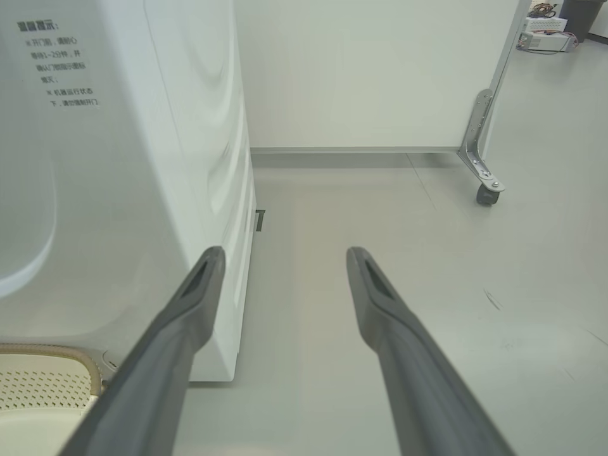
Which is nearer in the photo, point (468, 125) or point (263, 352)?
point (263, 352)

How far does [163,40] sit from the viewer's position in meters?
0.230

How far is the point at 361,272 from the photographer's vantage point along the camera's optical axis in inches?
4.06

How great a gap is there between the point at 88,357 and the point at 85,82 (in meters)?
0.320

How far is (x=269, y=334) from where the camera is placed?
20.87 inches

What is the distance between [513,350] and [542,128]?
3.445ft

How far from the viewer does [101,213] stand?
0.229 meters

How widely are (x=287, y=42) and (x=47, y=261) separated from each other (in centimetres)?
68.0

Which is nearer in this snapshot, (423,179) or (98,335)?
(98,335)

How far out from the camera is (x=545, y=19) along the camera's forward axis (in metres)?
2.520

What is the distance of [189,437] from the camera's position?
394 millimetres

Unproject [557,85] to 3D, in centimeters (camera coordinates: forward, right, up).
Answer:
(166.3, 126.3, 70.8)

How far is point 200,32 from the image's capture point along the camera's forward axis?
1.093ft

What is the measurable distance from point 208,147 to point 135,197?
0.492 feet

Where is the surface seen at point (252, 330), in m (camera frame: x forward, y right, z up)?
(0.532, -0.093, -0.183)

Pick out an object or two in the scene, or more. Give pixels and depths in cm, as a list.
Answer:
- castor (486, 190): 81.1 cm

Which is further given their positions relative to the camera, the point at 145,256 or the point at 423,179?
the point at 423,179

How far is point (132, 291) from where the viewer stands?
290 millimetres
